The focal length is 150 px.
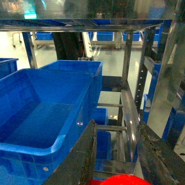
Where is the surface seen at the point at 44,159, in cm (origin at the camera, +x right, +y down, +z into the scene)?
(-8.3, 11.6, 26.2)

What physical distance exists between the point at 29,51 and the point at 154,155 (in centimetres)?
113.0

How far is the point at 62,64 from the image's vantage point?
1.058 metres

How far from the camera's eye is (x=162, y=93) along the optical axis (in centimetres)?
26.6

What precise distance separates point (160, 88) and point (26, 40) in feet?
3.211

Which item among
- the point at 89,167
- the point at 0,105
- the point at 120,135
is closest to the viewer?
the point at 89,167

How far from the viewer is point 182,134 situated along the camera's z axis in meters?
0.347

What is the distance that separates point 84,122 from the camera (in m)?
0.499

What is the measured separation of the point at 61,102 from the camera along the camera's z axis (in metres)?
0.715

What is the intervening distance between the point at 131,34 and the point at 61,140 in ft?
2.734

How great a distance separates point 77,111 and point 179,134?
241 millimetres

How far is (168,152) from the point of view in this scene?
7.1 centimetres

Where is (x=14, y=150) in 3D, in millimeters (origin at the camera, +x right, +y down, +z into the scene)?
(-131, 97, 253)

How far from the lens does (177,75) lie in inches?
9.67

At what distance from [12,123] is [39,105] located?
0.484 feet

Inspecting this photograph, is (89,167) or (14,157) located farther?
(14,157)

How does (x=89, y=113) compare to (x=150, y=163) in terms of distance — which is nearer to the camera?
(x=150, y=163)

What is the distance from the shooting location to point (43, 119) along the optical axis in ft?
2.021

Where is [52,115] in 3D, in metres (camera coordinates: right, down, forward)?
(-0.164, 0.097, 0.635)

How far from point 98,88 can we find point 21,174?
546mm

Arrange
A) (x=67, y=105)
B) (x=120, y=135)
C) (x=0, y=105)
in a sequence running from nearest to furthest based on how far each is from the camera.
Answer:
(x=0, y=105) → (x=67, y=105) → (x=120, y=135)

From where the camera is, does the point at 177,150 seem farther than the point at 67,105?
No

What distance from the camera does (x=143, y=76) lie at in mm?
1006
